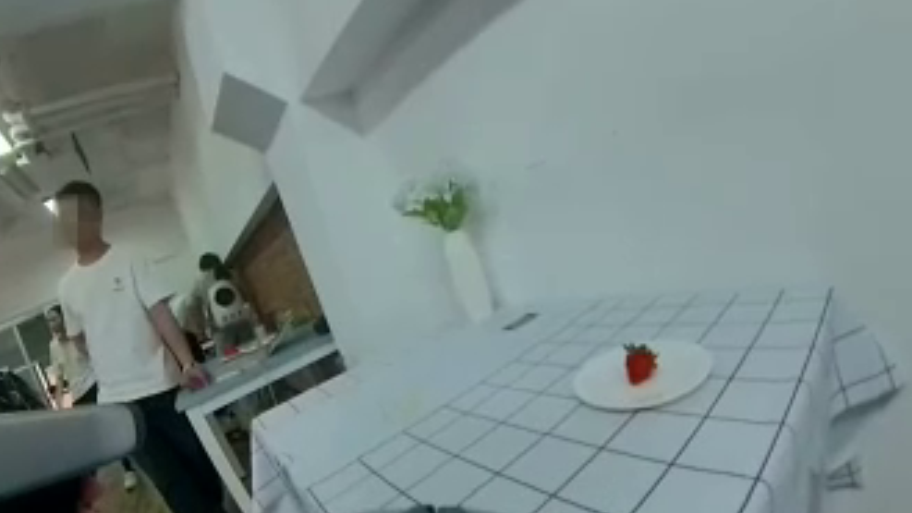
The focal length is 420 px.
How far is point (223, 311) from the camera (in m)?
2.484
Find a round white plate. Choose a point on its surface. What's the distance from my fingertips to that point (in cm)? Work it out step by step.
Where the fingertips would meet: pixel (420, 499), depth ≈ 10.7 cm
Round white plate: pixel (686, 367), depth ≈ 40.3 cm
Ahead = object depth − fingertip depth = 40.3 − 10.7 = 29.6 cm
Right of the fingertips ≈ 25.8 cm
Down from the fingertips ≈ 1.5 cm
Total distance = √(ahead² + right² + down²) = √(29.6² + 25.8² + 1.5²) = 39.3 cm
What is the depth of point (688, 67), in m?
0.475
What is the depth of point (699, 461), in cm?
27.8
